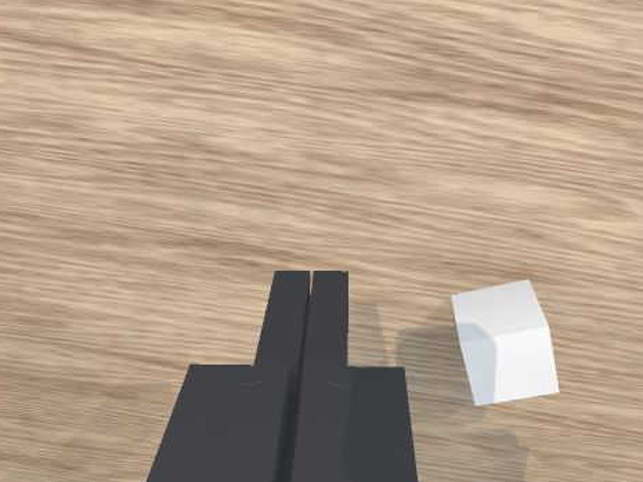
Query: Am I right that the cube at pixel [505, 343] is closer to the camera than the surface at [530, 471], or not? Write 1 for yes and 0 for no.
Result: 1
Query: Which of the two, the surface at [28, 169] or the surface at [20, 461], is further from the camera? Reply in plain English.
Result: The surface at [20, 461] is farther.
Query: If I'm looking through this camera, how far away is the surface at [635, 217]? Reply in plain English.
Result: 216 millimeters, roughly.
